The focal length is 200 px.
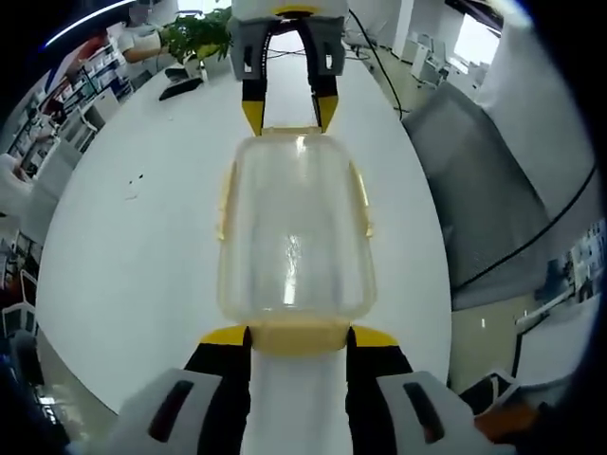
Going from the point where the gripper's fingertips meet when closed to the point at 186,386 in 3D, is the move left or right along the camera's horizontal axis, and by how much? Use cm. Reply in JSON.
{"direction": "left", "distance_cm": 3.8}

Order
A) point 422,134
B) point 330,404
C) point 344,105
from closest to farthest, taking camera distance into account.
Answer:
point 330,404, point 422,134, point 344,105

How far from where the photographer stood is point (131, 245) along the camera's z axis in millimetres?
260

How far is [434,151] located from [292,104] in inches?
13.44

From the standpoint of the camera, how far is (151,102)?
1.581 feet

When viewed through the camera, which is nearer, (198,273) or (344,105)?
(198,273)

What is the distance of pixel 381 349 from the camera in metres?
0.079

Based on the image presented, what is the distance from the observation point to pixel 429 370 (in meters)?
0.193

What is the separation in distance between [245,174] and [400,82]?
3.492 metres

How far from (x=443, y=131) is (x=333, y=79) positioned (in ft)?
1.098

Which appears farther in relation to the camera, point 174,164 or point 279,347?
point 174,164

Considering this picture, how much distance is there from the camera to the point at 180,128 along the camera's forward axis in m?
0.378

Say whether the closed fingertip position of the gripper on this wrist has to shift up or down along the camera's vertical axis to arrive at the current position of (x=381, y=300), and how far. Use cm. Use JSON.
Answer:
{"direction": "down", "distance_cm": 3.5}

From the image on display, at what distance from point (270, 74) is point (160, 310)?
0.690m

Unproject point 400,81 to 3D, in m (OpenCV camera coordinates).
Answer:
(1.611, -2.446, 2.192)

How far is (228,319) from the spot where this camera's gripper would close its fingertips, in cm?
14.1

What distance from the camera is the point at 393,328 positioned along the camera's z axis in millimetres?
221

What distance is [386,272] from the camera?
0.824ft

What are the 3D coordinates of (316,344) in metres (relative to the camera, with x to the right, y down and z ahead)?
(0.010, 0.066, 0.108)

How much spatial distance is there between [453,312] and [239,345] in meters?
0.322

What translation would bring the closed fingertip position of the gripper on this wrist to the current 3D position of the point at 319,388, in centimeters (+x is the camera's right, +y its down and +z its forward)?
(2.6, 13.7, 6.8)

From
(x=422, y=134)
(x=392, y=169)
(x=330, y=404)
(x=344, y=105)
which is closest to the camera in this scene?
(x=330, y=404)

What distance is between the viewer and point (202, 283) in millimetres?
242

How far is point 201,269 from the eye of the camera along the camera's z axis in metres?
0.249

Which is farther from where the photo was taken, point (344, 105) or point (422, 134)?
point (344, 105)

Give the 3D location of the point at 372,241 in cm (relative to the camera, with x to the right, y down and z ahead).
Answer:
(10.1, 0.8, 26.8)

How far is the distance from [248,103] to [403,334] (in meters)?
0.318
